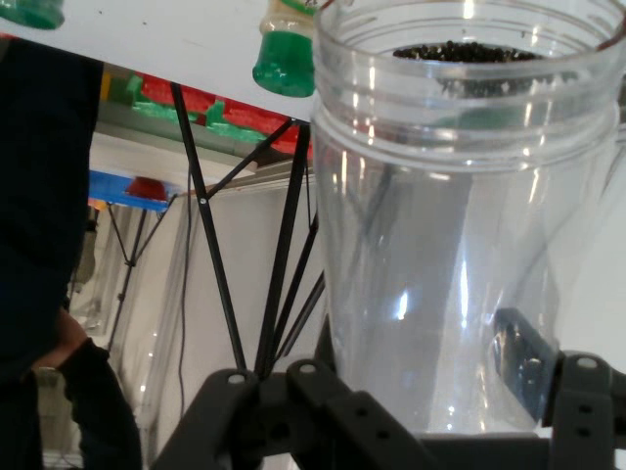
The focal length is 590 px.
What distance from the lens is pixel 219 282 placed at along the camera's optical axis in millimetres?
936

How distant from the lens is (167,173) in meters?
1.61

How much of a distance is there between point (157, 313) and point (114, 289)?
0.62 metres

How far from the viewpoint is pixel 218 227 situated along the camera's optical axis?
2.16 meters

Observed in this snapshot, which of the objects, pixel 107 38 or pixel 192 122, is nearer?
pixel 107 38

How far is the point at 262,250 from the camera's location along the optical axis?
5.808 ft

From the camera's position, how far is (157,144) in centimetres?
122.9

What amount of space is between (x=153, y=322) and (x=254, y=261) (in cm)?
122.7

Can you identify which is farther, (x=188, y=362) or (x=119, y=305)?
(x=119, y=305)

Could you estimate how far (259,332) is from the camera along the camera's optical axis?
1693 mm

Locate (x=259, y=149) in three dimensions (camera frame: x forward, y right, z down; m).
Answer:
(0.942, -0.085, -0.137)

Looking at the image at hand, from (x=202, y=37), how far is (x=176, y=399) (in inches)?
80.32

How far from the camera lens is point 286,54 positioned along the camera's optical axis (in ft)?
1.01

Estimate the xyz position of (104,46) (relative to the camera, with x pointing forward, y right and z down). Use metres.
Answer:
(0.649, -0.227, -0.205)

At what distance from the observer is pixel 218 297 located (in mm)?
2118

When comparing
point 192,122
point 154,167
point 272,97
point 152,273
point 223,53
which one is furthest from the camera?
point 152,273

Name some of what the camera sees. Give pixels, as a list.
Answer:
- jar (450, 245)

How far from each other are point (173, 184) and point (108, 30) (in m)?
1.29
